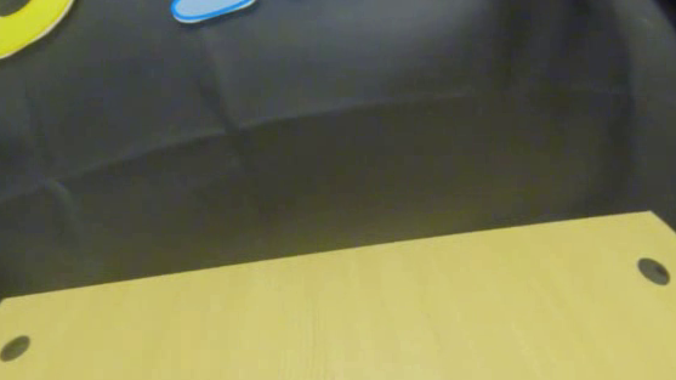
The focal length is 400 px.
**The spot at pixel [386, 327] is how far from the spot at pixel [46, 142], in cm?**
It comes to 56.6 centimeters.

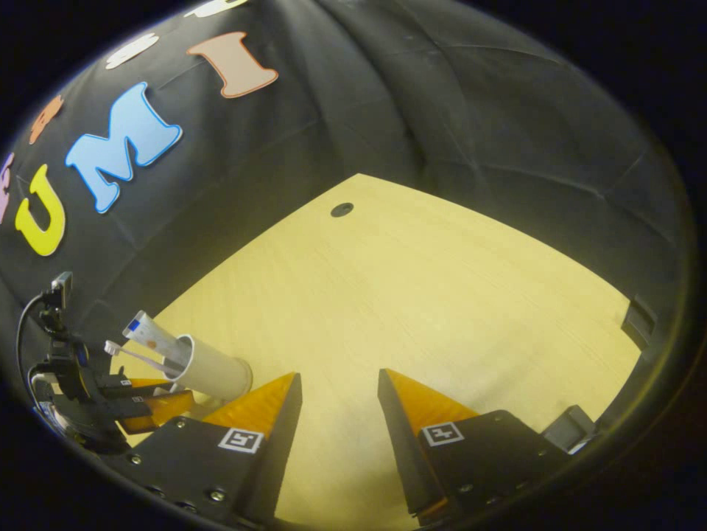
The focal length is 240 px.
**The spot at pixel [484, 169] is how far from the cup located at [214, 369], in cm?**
It comes to 64.8 centimeters.

